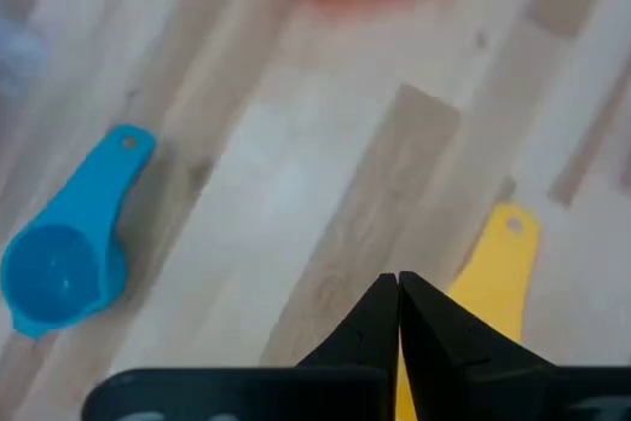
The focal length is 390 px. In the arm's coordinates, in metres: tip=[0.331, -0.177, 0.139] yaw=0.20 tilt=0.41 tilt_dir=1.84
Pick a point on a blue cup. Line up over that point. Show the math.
Blue cup: pixel (62, 270)
Where the gripper would land: (383, 265)
Error right in the picture ≈ -0.215 m
Error up in the picture ≈ -0.003 m
Picture right, in the arm's axes = (cos(yaw), sin(yaw)) = (cos(0.20), sin(0.20)) = (0.980, 0.199)
Picture up, in the arm's axes = (-sin(yaw), cos(yaw)) = (-0.199, 0.980)
Move = error right · picture right + error up · picture up = -0.215 · (0.980, 0.199) + (-0.003) · (-0.199, 0.980) = (-0.210, -0.046) m
Target = tip + move = (0.331, -0.177) + (-0.210, -0.046) = (0.121, -0.223) m
Length of the move = √((-0.210)² + (-0.046)²) = 0.215 m
Lined up before moving (within 0.02 m)? 0.215 ≥ 0.02, so no
